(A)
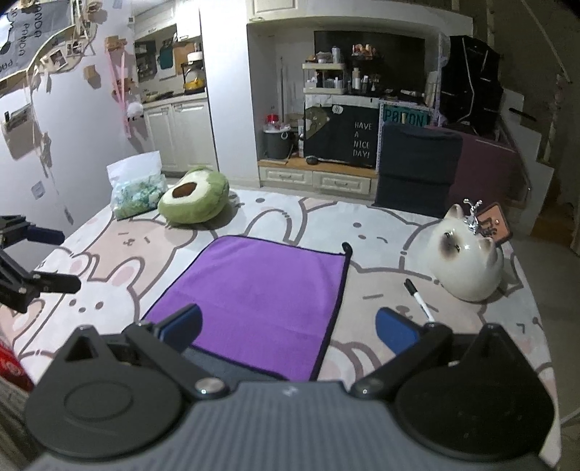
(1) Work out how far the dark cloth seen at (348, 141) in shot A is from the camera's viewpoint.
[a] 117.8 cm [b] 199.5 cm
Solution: b
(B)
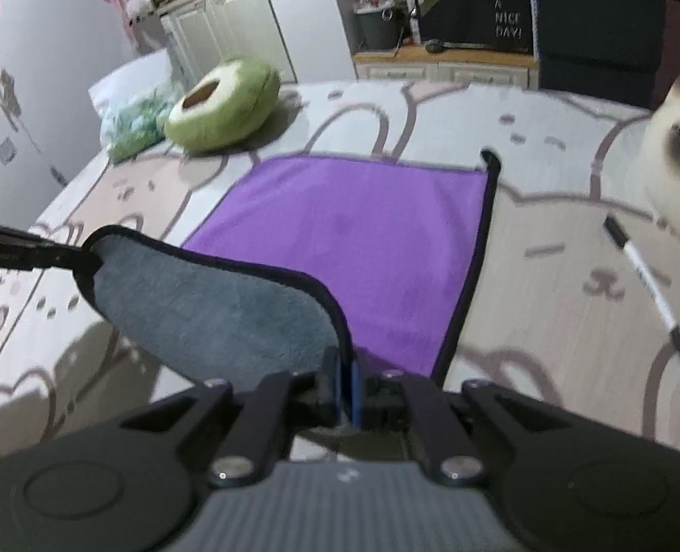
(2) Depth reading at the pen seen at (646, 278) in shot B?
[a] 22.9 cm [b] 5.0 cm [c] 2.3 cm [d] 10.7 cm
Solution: a
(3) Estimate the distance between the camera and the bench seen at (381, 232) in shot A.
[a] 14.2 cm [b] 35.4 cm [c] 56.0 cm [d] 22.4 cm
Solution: c
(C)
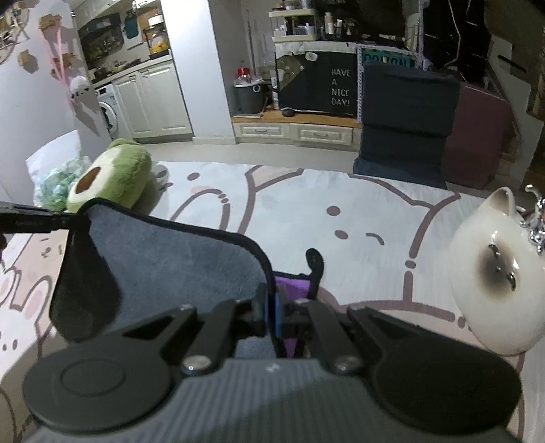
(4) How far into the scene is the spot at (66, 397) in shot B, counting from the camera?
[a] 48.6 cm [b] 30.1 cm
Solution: b
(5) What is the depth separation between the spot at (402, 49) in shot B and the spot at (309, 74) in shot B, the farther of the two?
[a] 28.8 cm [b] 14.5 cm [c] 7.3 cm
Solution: a
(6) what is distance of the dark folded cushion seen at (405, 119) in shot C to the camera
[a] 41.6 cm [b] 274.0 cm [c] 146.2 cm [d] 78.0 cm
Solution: d
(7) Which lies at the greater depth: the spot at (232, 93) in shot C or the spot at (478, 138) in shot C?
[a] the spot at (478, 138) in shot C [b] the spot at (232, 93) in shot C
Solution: b
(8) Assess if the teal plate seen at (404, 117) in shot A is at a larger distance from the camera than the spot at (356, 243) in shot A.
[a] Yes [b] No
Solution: a
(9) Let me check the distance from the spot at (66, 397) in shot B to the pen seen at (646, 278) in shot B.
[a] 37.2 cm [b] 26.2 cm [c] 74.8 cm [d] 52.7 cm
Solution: d
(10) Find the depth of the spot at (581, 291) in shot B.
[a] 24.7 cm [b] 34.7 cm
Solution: a
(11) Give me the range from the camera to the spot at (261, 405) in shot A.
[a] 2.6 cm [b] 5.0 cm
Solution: b
